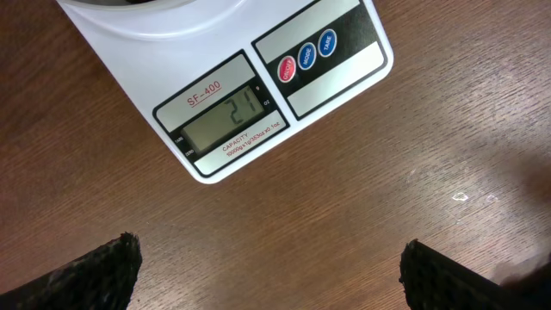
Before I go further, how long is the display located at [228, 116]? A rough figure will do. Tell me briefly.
Somewhere around 51 millimeters.

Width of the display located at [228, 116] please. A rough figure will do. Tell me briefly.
Maybe 18 millimeters.

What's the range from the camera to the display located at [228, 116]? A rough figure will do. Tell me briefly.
Somewhere near 177 millimeters.

